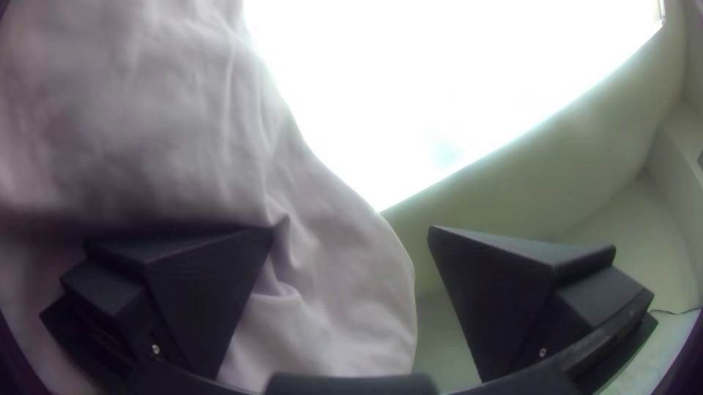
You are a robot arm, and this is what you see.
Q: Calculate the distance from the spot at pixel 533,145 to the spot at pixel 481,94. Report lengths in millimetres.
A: ~222 mm
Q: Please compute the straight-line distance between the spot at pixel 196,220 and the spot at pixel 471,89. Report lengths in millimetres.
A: ~532 mm
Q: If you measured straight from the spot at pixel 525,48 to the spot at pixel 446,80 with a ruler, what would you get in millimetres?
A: ~199 mm
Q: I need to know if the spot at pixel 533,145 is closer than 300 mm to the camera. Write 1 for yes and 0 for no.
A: 0
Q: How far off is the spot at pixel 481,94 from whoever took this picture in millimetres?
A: ~472 mm
